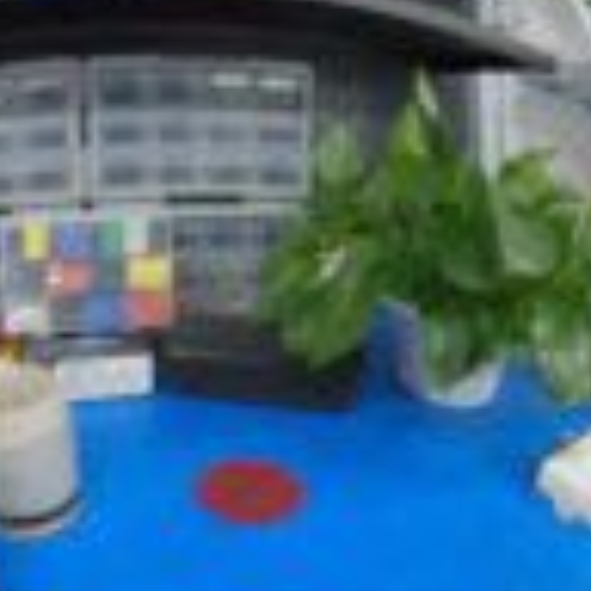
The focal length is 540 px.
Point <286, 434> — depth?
That's 50.5 centimeters.
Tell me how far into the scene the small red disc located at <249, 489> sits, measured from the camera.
It's about 40.9 centimeters away.
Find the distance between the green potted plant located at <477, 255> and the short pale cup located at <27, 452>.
It comes to 37.9 centimeters.
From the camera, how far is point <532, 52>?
That's 61.3 centimeters.
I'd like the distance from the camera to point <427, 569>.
About 33.0 centimeters from the camera.
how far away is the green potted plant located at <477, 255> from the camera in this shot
It's roughly 43.9 centimeters from the lens.
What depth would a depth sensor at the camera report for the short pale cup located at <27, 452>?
About 30.5 centimeters.
